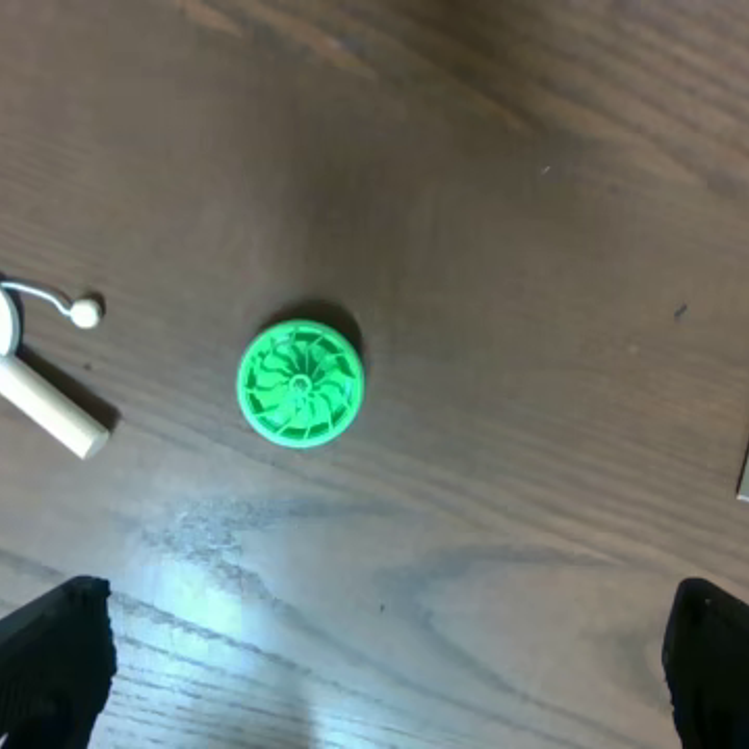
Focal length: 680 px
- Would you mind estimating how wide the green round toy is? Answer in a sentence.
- The width across the green round toy works out to 51 mm.
